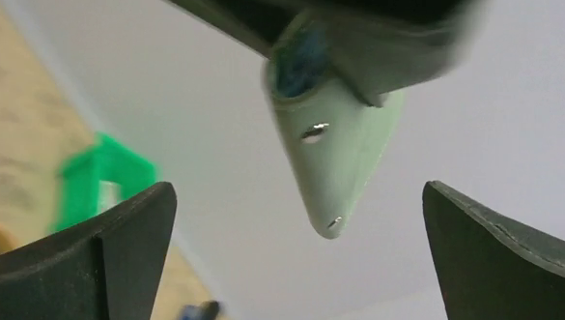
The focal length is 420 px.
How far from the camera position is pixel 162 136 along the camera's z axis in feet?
2.384

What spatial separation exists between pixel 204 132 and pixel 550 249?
0.662 metres

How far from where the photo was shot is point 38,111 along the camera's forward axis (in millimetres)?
589

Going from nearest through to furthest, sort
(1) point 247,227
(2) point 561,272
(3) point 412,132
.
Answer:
(2) point 561,272 < (3) point 412,132 < (1) point 247,227

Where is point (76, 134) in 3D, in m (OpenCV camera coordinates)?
(-0.308, -0.038, 0.641)

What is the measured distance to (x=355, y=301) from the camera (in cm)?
85.5

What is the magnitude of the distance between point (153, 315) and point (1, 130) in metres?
0.329

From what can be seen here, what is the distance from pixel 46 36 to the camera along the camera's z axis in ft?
2.161

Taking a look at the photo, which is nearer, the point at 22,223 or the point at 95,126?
the point at 22,223

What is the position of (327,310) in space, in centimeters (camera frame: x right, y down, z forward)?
(9.5, 31.1, 87.3)

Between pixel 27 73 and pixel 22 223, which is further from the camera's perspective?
pixel 27 73

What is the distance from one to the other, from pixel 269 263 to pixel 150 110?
0.367 metres

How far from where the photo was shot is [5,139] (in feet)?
1.725

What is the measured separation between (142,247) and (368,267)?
74.4 centimetres

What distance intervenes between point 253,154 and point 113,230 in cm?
62.2

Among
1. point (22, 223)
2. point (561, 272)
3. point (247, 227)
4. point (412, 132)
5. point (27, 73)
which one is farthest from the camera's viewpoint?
point (247, 227)

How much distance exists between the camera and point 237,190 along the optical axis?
762 mm

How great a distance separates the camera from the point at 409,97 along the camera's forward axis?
0.646 meters

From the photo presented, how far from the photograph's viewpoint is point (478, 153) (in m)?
0.679

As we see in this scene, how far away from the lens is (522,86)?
61.8 cm

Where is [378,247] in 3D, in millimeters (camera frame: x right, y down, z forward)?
(180, 163, 787)

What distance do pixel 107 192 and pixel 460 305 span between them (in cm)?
60.0

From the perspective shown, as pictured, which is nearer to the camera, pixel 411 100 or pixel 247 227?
pixel 411 100
